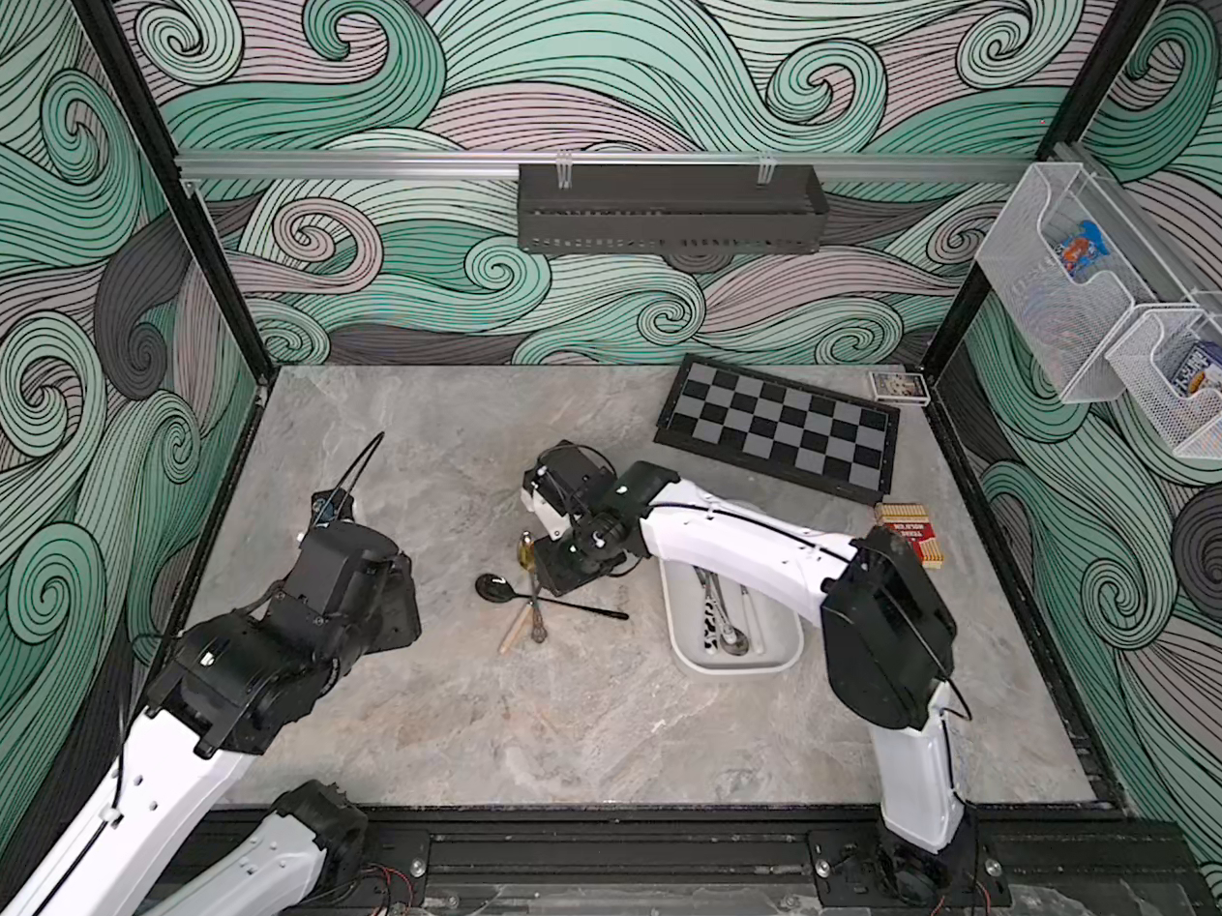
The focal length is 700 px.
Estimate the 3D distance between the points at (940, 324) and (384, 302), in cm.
94.8
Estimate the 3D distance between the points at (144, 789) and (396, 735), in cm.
45.7
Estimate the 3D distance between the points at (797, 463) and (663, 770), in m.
0.484
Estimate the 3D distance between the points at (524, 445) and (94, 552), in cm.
59.0
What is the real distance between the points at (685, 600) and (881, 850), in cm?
34.9
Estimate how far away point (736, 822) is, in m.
0.812
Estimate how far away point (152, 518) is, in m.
0.954
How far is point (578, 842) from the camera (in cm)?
78.0
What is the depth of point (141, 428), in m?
0.935
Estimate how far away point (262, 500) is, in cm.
106.9
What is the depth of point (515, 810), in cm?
81.3
